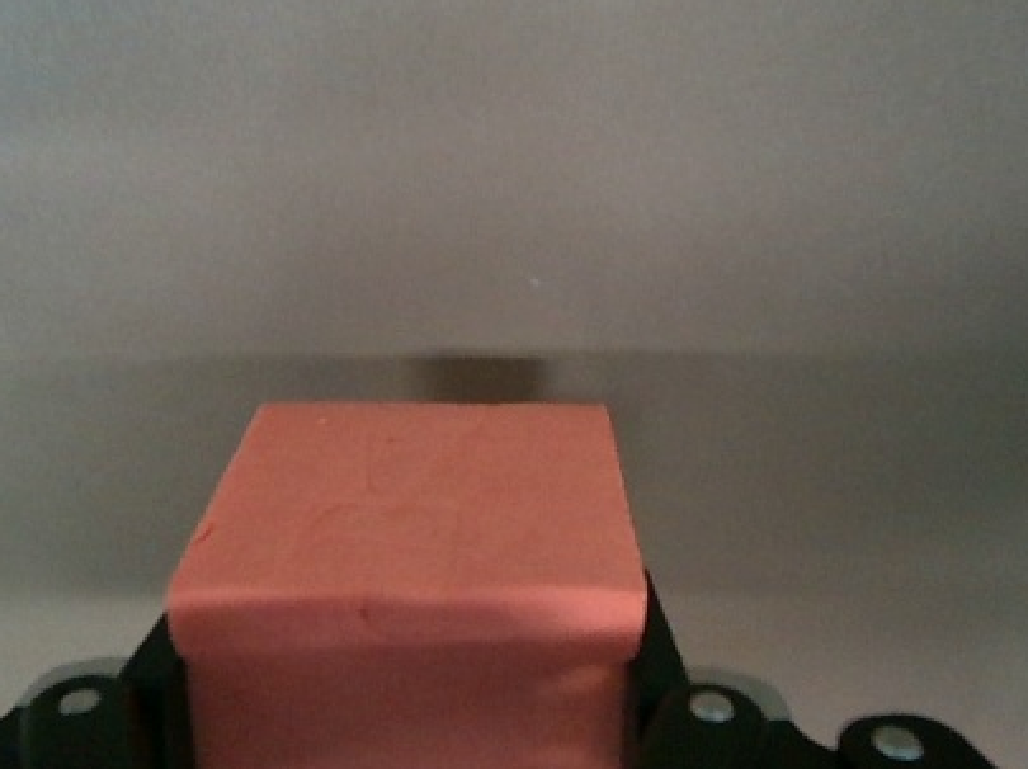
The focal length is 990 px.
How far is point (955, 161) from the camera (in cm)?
18.5
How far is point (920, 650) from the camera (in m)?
0.232
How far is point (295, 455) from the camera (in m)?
0.156
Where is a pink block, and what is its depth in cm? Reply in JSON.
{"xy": [407, 600], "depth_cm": 12.1}
